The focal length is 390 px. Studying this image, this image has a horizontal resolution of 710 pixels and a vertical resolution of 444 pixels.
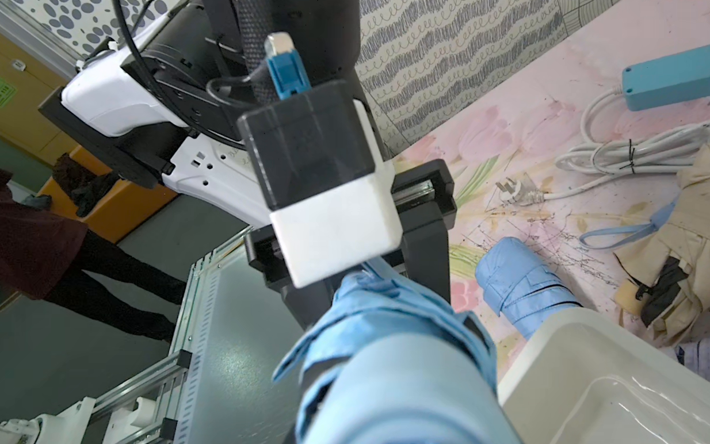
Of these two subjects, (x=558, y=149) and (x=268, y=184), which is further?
(x=558, y=149)

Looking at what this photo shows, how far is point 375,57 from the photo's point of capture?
656 mm

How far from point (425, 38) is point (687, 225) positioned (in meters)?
0.48

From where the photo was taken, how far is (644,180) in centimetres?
41.7

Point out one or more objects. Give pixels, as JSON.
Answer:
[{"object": "umbrella", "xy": [405, 391]}]

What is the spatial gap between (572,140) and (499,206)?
0.433 ft

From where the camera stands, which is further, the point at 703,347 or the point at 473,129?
the point at 473,129

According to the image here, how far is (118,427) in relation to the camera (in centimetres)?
82.8

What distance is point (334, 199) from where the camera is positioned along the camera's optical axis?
10.3 cm

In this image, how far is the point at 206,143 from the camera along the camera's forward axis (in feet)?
1.49

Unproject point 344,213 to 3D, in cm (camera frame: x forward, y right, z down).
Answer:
(10.4, -0.2, -0.3)

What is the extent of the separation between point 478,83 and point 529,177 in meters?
0.26

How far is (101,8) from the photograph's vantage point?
1.921 ft

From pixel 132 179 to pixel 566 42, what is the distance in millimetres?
660

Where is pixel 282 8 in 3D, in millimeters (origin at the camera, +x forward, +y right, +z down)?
(158, -29, -82)

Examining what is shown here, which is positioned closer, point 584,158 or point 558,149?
point 584,158

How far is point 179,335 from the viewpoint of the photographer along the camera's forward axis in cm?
90.2

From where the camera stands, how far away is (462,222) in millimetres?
563
